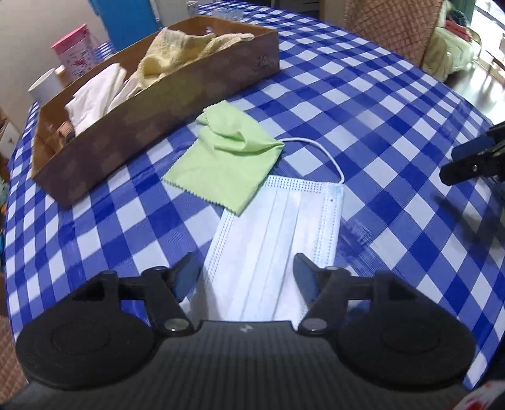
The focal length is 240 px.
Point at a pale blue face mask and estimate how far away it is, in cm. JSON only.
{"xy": [246, 282], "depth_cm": 16.2}
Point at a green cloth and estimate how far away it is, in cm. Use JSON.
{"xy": [232, 155], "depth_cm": 21.9}
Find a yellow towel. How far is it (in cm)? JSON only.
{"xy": [172, 50], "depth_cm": 23.5}
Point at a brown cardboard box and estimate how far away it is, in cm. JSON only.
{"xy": [69, 171], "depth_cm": 19.2}
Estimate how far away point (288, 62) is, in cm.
31.5
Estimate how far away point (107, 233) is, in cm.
19.7
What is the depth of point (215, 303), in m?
0.16
